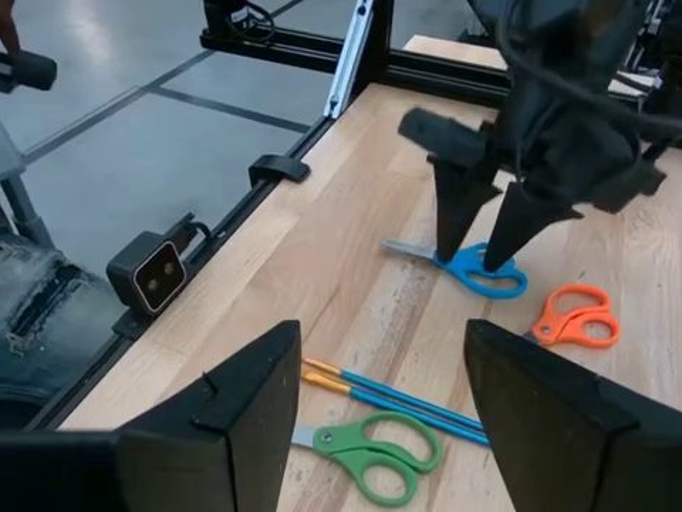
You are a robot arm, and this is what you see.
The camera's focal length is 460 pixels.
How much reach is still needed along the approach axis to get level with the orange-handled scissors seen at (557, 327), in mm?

208 mm

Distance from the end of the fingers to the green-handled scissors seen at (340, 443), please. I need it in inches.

7.8 in

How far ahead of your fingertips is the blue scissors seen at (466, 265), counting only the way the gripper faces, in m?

0.264 m

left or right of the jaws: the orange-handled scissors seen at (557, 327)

right

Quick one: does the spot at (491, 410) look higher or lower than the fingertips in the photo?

lower

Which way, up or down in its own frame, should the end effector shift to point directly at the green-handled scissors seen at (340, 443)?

down

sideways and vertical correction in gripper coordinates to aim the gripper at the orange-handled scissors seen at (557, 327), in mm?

right 154 mm, down 114 mm

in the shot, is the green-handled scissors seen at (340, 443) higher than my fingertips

no

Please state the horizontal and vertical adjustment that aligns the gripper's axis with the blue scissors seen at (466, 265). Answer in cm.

right 9.7 cm, down 8.6 cm

